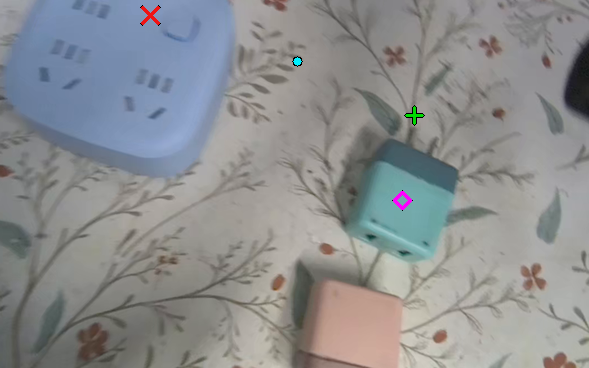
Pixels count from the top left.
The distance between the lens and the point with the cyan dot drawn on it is 23 centimeters.
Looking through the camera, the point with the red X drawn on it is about 19 centimeters away.
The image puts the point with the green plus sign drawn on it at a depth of 23 centimeters.
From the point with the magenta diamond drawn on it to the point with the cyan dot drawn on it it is 10 centimeters.
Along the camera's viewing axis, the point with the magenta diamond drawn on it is 19 centimeters out.
